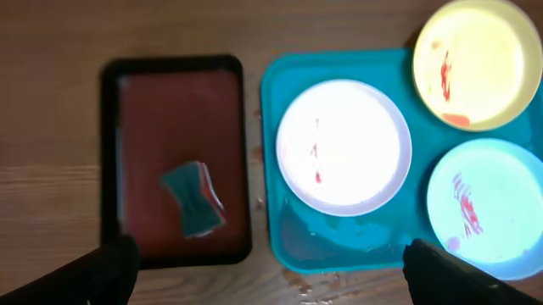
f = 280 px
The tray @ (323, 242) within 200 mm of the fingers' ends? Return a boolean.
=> false
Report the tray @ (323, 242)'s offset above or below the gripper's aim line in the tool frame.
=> down by 209 mm
